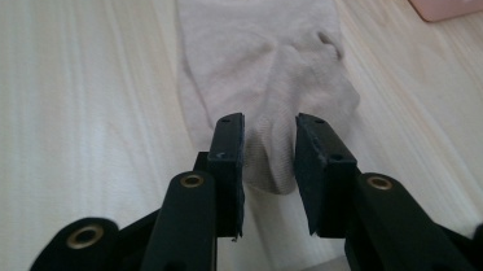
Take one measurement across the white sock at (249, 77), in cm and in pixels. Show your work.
Actual size ≈ 8.8 cm
Opposite edges: (179, 77), (343, 77)
Size in pixels = 343 - 179 = 164 px
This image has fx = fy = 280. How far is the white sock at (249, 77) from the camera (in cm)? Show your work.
Depth = focal length × actual size / size in pixels = 280 × 8.8 / 164 = 15.0 cm
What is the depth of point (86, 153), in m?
0.13
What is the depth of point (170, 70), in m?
0.15
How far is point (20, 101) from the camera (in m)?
0.14
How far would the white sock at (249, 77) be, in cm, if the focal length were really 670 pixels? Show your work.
Depth = focal length × actual size / size in pixels = 670 × 8.8 / 164 = 36.0 cm
